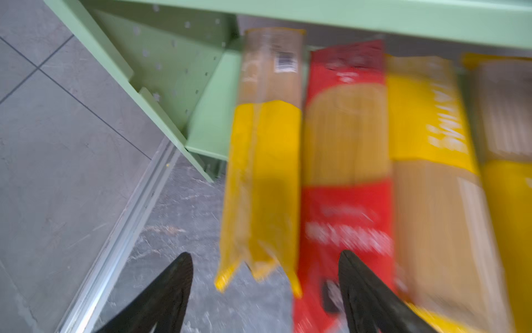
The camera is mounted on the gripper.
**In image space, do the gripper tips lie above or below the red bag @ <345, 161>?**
below

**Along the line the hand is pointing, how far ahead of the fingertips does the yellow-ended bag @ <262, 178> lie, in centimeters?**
7.1

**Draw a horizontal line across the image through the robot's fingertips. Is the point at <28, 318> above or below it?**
below

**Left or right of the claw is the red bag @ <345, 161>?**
right

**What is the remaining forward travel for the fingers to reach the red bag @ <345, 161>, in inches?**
3.2

